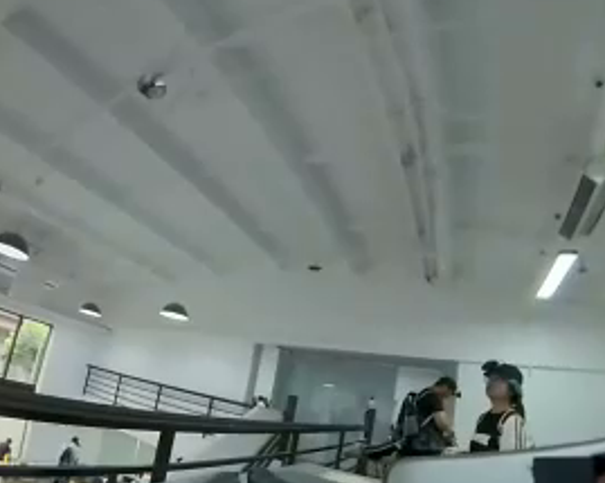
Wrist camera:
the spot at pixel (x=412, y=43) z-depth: 6.9ft
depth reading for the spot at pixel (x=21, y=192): 13.8ft
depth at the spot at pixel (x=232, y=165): 12.7ft
